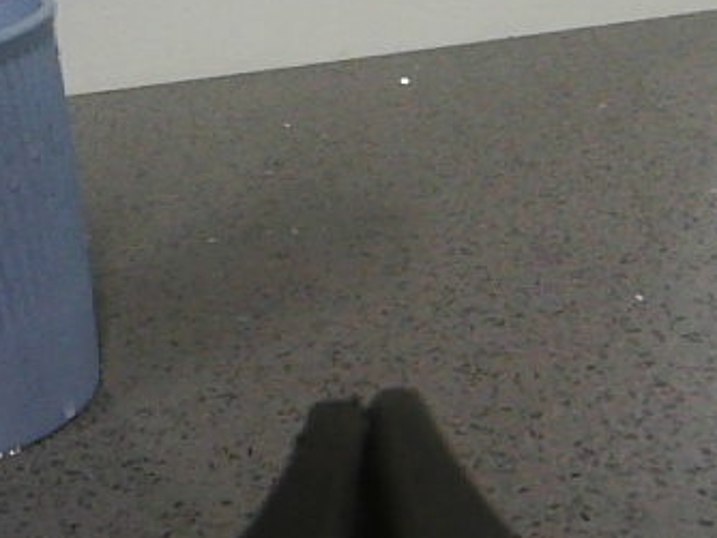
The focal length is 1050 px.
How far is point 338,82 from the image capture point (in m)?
0.519

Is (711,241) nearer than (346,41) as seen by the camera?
Yes

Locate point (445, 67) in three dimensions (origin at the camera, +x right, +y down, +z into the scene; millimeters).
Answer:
(43, -100, 515)

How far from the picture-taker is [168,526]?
0.803 feet

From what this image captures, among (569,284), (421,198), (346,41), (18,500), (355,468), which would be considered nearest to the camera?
(355,468)

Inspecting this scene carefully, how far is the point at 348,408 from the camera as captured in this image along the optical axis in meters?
0.105

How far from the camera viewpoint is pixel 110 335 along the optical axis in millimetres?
328

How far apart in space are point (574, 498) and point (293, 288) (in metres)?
0.132

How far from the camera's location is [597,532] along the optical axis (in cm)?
22.4

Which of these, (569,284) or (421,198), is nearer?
(569,284)

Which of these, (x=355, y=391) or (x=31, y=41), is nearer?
(x=31, y=41)

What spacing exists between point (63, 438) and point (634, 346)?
0.152m

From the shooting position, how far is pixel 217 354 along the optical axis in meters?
0.309

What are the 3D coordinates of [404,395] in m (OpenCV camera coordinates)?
(0.005, 0.012, 0.105)

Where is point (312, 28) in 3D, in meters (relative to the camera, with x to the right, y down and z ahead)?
(-0.025, -0.129, 0.555)

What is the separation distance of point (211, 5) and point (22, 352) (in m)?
0.324

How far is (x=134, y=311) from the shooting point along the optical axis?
33.9 cm

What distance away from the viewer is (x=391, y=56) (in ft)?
1.781

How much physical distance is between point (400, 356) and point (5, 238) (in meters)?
0.109

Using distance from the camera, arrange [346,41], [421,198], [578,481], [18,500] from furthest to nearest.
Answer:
1. [346,41]
2. [421,198]
3. [18,500]
4. [578,481]

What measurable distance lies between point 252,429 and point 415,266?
0.090 meters

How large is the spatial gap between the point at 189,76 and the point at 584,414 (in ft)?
1.210

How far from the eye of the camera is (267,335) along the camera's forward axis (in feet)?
1.029
